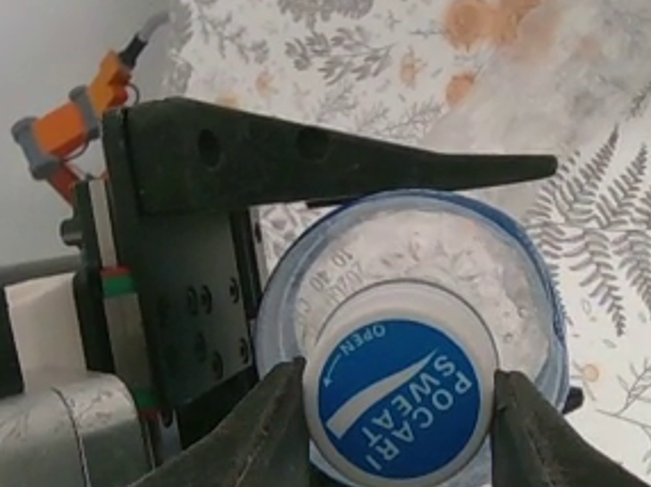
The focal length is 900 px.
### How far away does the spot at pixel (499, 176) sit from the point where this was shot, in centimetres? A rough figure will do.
Depth: 23 cm.

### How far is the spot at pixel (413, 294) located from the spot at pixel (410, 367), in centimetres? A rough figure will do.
That's roughly 1 cm.

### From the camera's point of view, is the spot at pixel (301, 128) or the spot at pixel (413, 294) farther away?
My answer is the spot at pixel (301, 128).

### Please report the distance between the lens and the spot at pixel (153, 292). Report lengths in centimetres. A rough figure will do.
About 18 cm from the camera.

